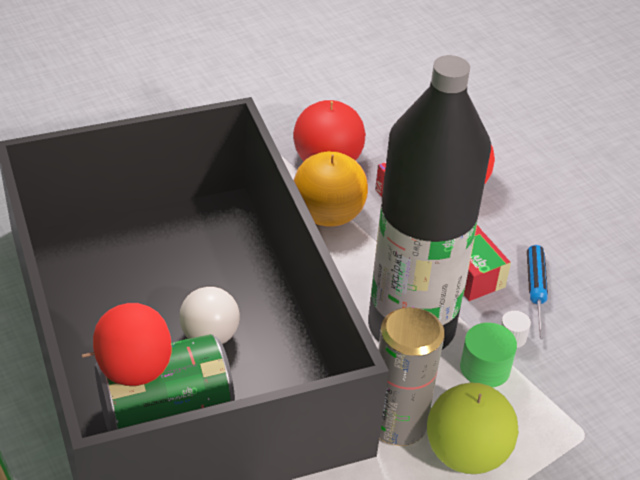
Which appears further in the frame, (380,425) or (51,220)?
(51,220)

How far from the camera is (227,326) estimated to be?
44.10 inches

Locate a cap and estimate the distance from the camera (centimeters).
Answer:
(517, 325), 116.2 centimeters

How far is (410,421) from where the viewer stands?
1054 millimetres

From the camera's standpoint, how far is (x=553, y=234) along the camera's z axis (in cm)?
129.1

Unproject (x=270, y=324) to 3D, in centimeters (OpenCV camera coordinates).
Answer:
(-4.8, 8.2, 117.5)

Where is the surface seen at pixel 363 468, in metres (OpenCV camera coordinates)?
(0.038, 0.202, 1.063)

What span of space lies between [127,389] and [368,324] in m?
0.269

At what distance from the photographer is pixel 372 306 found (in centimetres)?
115.7

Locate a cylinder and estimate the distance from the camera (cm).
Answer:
(488, 354), 111.5 cm

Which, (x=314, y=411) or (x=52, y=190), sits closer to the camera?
(x=314, y=411)

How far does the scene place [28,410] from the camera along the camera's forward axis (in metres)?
1.091

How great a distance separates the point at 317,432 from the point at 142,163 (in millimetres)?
376

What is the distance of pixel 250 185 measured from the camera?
4.228ft

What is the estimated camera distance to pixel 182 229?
126.3cm

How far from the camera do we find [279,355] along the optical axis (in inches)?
45.17

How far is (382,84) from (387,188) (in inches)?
17.43

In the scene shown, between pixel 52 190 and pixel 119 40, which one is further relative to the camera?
pixel 119 40

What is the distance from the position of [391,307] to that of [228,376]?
0.573 feet
